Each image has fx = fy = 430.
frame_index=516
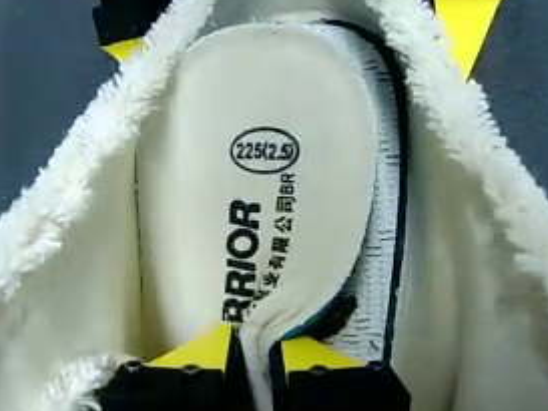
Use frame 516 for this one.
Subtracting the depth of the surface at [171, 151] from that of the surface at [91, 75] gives 52 mm.
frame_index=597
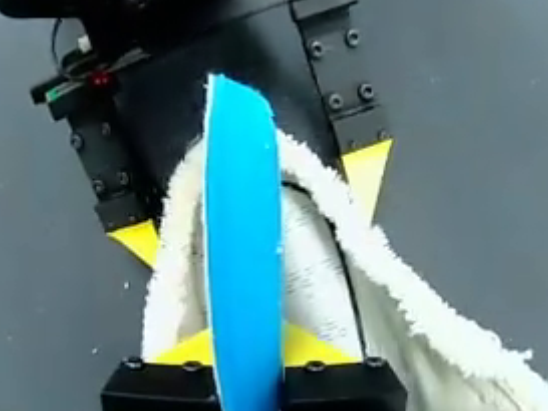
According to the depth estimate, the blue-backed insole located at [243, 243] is 86 mm from the camera.
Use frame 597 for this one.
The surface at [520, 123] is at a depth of 186 mm.
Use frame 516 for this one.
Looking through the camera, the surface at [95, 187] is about 80 mm away.
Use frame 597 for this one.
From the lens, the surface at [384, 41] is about 201 mm away.
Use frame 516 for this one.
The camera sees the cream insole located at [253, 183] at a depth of 92 mm.
